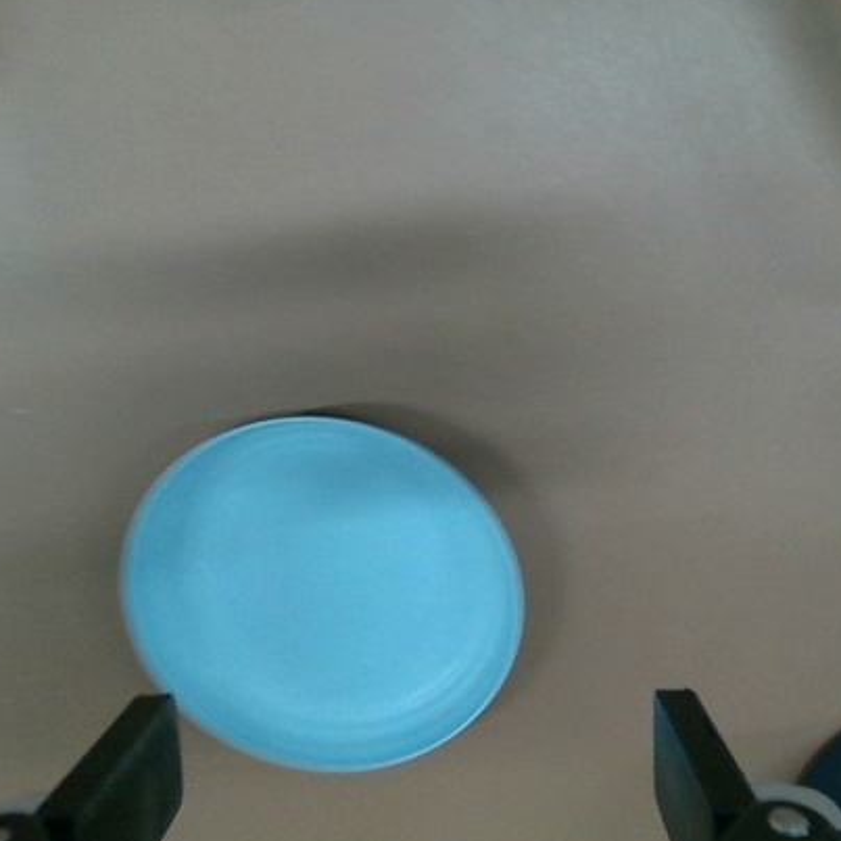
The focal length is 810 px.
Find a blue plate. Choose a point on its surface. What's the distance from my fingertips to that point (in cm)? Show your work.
Where the fingertips would meet: pixel (419, 702), depth ≈ 16.4 cm
Blue plate: pixel (326, 587), depth ≈ 42.4 cm
Ahead = object depth - fingertip depth = 42.4 - 16.4 = 26.0 cm
Right of the fingertips ≈ -6.6 cm
Down from the fingertips ≈ 3.4 cm
Distance = √(ahead² + right² + down²) = √(26.0² + (-6.6)² + 3.4²) = 27.0 cm
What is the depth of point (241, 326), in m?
0.389
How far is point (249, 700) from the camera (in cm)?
44.1
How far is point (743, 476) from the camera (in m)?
0.399
